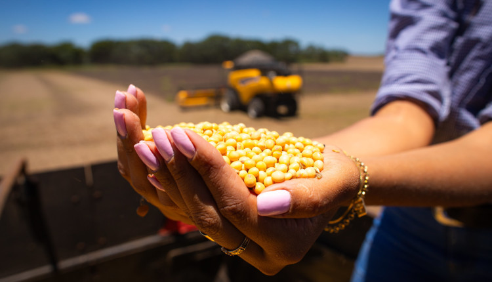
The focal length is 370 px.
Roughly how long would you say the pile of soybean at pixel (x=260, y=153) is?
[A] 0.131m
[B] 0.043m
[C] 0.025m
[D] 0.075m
[A]
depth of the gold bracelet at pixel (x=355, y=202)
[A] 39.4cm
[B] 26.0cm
[B]
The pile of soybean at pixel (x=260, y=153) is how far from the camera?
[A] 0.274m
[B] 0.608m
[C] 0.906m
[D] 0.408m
[A]
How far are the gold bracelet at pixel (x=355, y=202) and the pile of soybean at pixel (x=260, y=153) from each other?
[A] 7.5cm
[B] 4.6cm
[A]
